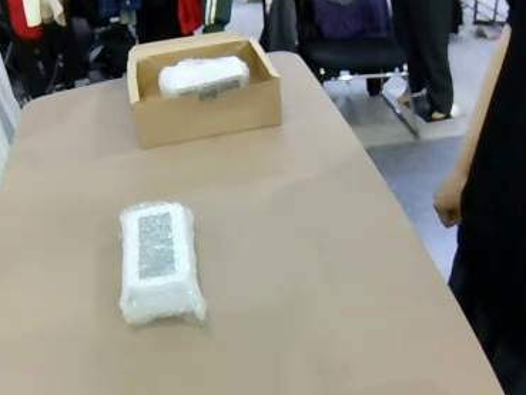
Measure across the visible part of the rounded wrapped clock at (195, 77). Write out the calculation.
Real size ≈ 15.6 cm
Endpoints: (158, 80), (249, 74)
Size in pixels = √((249 − 158)² + (80 − 74)²) = 91 px
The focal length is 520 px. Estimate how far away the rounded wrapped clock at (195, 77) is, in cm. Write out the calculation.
Depth = focal length × real size / size in pixels = 520 × 15.6 / 91 = 89.1 cm
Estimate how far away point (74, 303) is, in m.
0.627
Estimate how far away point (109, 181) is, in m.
0.793
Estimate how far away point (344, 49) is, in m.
2.243
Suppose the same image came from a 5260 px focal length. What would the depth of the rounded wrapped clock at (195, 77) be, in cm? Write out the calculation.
Depth = focal length × real size / size in pixels = 5260 × 15.6 / 91 = 901.7 cm
